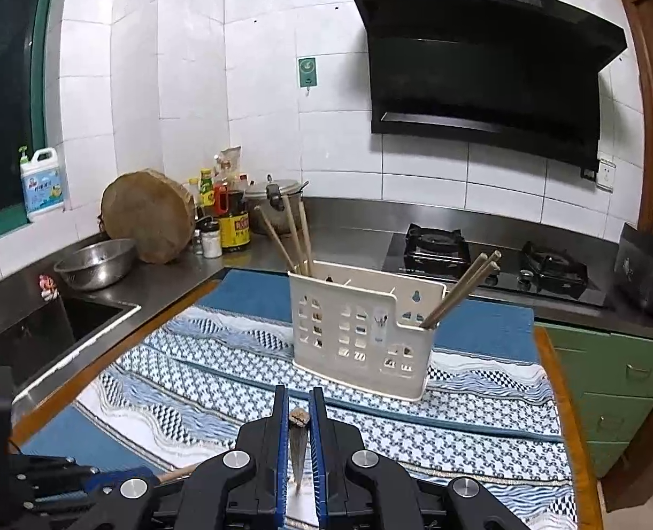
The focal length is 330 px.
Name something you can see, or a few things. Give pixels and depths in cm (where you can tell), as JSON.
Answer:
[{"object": "blue patterned cloth", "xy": [456, 431], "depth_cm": 33.4}, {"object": "holder", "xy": [362, 335], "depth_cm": 38.8}, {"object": "gas hob", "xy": [507, 271], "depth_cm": 92.4}, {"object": "round wooden table", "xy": [579, 458]}, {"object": "sink", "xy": [44, 325], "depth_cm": 67.8}]

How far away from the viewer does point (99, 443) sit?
293 mm

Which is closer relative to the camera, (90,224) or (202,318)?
(202,318)

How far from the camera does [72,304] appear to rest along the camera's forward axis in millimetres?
739

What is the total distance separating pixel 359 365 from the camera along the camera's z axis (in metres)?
0.405

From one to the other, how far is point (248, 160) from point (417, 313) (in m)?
1.179

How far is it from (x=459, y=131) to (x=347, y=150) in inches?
17.35

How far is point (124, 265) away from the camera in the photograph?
0.826 meters

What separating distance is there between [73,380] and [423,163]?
1.254 meters

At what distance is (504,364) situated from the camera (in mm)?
451

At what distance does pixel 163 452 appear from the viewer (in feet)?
0.977

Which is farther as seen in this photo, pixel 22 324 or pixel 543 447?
pixel 22 324

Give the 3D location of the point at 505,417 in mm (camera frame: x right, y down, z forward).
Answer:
(235, 183, 344)

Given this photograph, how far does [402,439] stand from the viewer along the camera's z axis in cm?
33.0

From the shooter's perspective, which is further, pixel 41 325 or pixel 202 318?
pixel 41 325

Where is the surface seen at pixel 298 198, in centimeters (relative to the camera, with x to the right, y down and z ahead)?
(-10.0, -25.0, 121.4)

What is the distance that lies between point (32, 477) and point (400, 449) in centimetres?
35.6

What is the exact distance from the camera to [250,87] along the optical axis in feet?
4.091
